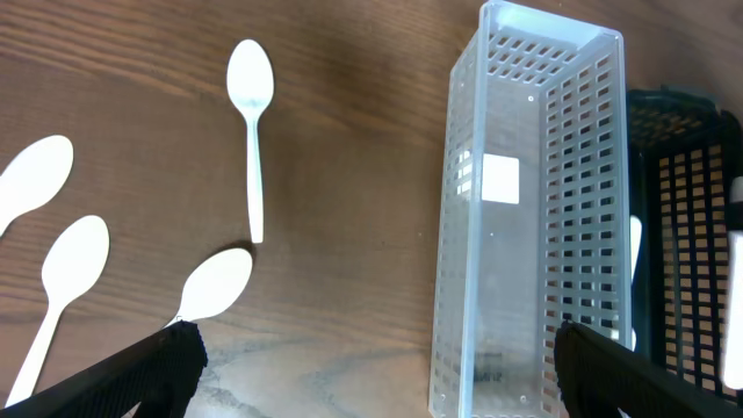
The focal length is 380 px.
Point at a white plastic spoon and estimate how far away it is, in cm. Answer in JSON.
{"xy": [37, 172], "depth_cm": 27.9}
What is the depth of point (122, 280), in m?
0.282
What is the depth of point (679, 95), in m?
0.319
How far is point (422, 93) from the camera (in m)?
0.363
